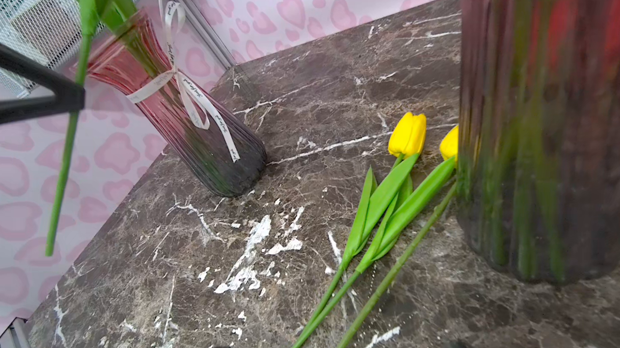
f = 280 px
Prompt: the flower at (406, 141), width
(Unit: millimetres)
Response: 32 mm.

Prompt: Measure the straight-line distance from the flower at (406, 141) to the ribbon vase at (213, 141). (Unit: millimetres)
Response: 241 mm.

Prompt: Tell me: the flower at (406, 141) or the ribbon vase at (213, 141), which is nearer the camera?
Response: The flower.

